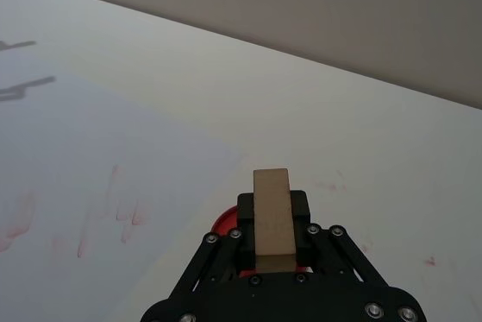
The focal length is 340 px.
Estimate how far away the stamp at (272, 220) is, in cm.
15.2
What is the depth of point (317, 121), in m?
0.33
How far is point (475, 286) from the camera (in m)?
0.23
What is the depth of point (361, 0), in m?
0.37
